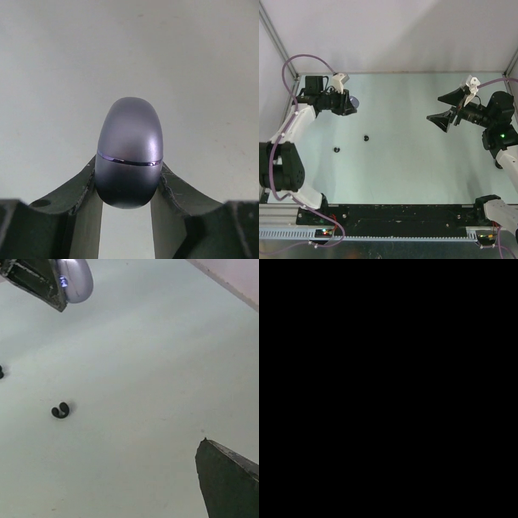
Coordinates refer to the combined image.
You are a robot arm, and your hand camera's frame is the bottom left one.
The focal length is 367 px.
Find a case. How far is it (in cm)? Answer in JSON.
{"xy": [74, 274], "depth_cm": 42.9}
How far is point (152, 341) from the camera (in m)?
0.639
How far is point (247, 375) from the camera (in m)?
0.576
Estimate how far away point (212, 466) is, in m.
0.132
